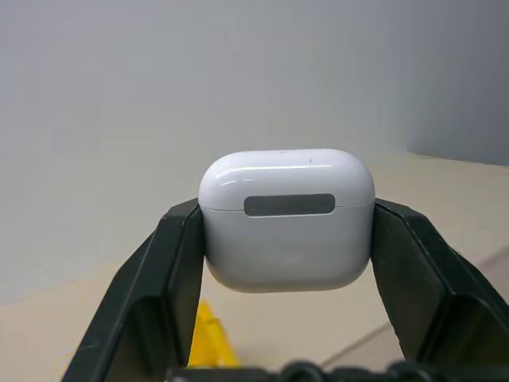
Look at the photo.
What distance is the white case near (287, 230) from the camera at?
Answer:
Along the camera's viewing axis, the white case near (287, 230) is 8.5 centimetres out.
How wide is the white case near (287, 230), for grasping purposes?
Answer:
The white case near (287, 230) measures 4.7 centimetres across.
